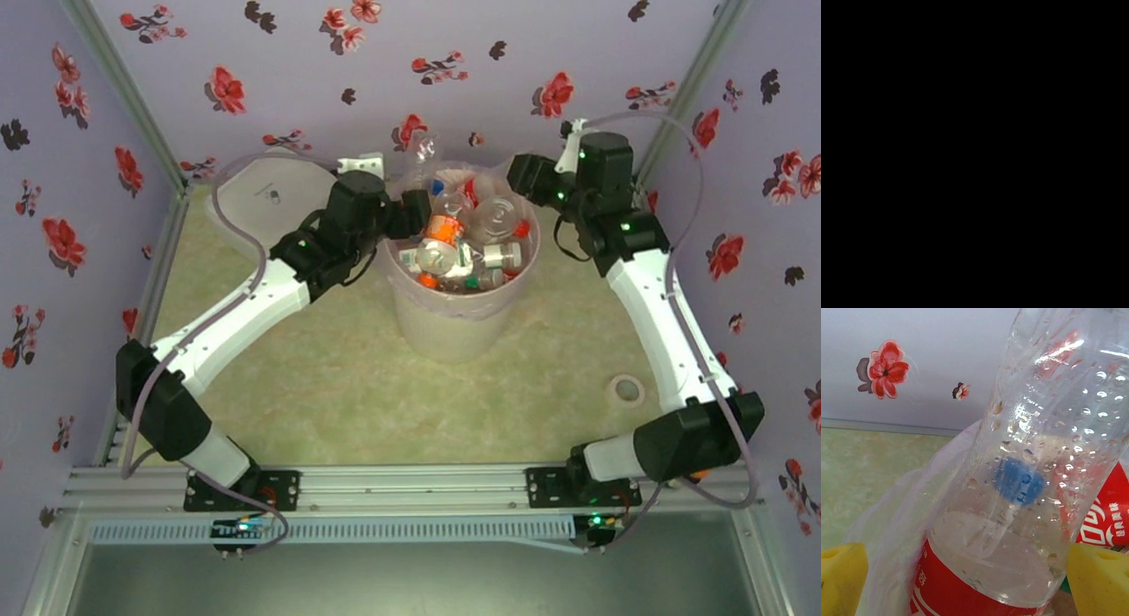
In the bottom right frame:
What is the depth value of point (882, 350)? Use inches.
16.2 inches.
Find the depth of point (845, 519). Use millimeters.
376 millimeters.
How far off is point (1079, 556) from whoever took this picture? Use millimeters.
89 millimeters.
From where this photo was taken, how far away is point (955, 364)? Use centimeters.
47.2 centimeters.
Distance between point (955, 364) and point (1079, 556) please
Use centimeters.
44.6 centimeters.
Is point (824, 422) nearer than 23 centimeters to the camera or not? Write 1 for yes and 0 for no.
0
